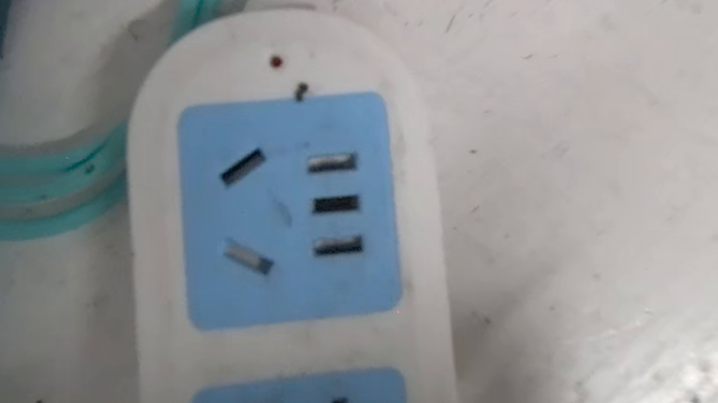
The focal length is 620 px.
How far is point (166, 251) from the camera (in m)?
0.099
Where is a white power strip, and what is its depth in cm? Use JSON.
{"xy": [292, 352], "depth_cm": 9.9}
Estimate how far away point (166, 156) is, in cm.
10.0
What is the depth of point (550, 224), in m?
0.132
